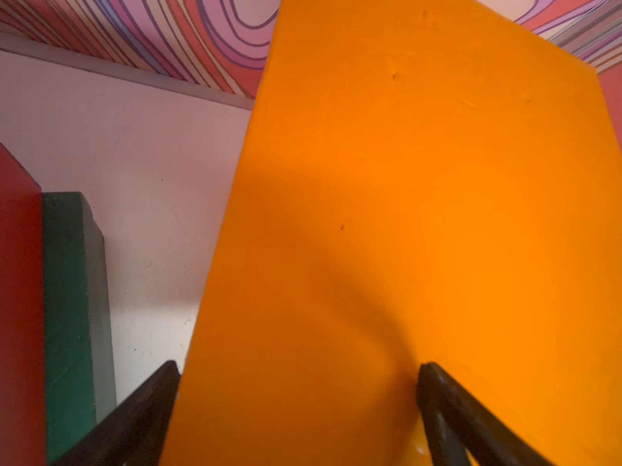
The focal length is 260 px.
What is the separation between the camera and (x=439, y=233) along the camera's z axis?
117 mm

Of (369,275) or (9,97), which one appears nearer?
(369,275)

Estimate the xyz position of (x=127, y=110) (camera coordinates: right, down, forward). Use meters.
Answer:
(-0.235, -0.147, 0.318)

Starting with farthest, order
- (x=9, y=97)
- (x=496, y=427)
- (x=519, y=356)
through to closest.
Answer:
(x=9, y=97)
(x=519, y=356)
(x=496, y=427)

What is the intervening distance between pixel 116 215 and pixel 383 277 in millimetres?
313

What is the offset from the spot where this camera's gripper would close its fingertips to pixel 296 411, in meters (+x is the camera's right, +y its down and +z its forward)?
(0.001, 0.005, -0.010)

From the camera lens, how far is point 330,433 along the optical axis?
0.09m

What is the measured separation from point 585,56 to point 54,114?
0.74m

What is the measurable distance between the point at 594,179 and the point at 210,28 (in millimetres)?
401

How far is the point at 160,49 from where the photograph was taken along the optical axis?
0.34 meters

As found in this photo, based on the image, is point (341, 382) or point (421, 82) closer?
point (341, 382)

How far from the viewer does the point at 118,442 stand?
0.201 feet

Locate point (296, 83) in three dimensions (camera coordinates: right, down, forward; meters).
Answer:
(-0.006, -0.061, 0.112)

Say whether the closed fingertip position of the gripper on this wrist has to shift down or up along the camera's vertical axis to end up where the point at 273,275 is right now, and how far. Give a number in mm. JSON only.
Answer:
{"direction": "up", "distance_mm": 35}

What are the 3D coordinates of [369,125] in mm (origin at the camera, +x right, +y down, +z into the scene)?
(26, -45, 118)

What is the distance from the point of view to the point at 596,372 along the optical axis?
0.13 meters

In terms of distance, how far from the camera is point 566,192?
15.4 cm

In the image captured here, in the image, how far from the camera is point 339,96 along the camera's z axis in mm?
117

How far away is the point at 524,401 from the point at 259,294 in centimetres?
11.8

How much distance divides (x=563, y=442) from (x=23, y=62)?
529 mm

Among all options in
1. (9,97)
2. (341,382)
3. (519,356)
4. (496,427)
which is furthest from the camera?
(9,97)

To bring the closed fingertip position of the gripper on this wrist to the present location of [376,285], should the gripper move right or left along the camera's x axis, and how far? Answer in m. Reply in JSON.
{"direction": "right", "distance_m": 0.031}

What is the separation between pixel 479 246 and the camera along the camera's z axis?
0.12m

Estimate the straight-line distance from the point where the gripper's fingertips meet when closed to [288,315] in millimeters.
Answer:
23

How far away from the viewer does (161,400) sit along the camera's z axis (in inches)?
3.15

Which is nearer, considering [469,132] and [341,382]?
[341,382]
